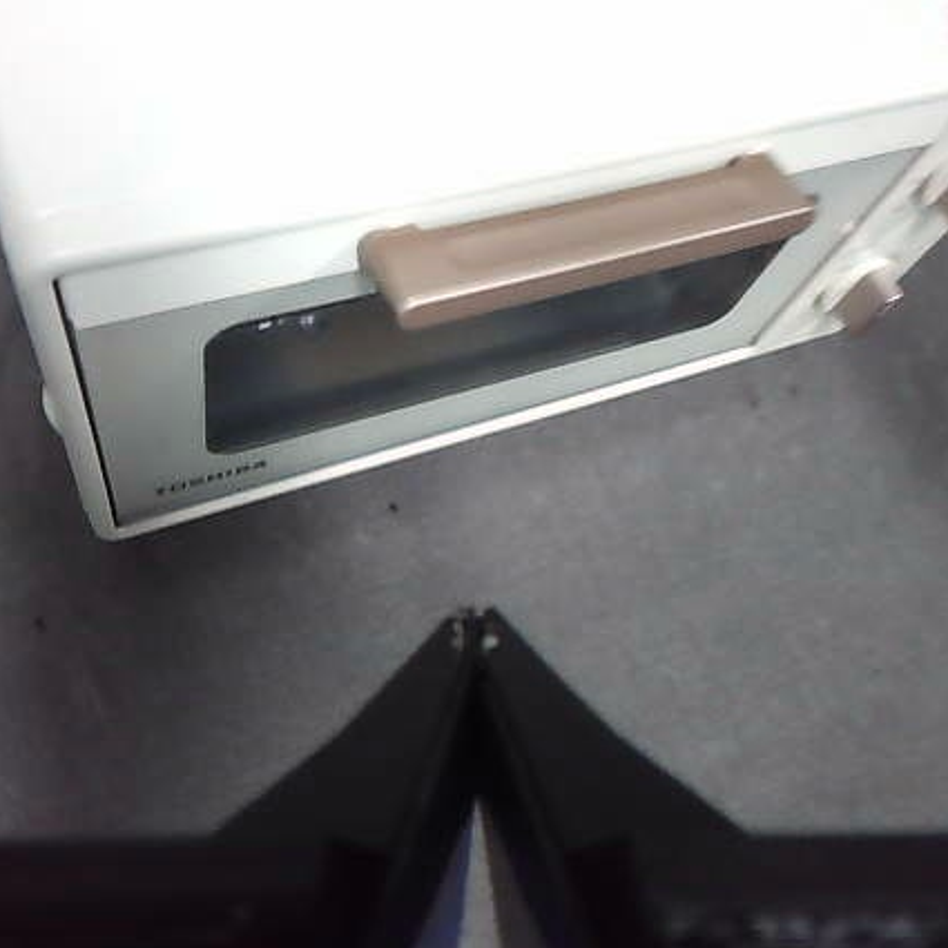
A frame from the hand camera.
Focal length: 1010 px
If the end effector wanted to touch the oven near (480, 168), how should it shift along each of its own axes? right by 0.001 m, up by 0.045 m, forward by 0.167 m
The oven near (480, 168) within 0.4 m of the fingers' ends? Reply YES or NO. YES
